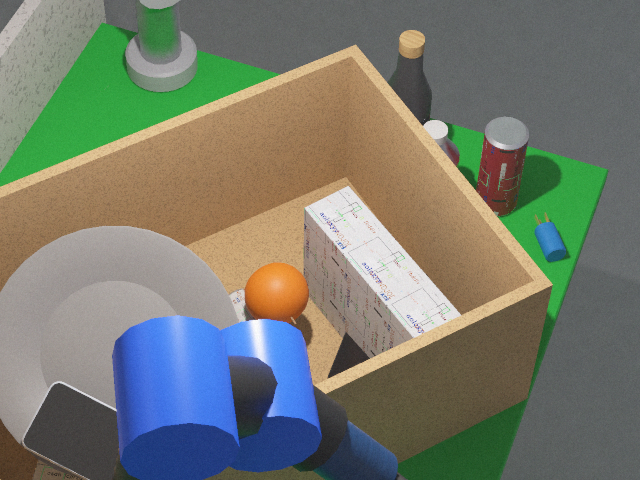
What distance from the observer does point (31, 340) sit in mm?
1637

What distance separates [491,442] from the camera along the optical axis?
5.761ft

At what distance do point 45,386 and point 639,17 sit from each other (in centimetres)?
189.9

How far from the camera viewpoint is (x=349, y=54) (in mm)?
1820

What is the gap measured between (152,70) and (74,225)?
0.351 metres

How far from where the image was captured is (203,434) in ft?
3.701

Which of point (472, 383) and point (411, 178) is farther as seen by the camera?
point (411, 178)

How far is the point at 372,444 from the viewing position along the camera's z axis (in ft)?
4.401

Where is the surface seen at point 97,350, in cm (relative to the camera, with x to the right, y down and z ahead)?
(-23.4, 11.6, 164.4)

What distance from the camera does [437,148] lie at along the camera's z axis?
173.2 cm

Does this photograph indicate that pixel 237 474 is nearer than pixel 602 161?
Yes

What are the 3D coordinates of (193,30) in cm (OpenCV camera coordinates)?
(-25.3, -41.9, 312.7)

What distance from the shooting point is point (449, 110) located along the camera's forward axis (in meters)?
3.004

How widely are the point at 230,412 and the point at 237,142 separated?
0.717m

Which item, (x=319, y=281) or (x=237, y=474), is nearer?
(x=237, y=474)

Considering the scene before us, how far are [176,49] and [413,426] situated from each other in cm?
65.0

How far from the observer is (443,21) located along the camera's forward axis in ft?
10.349
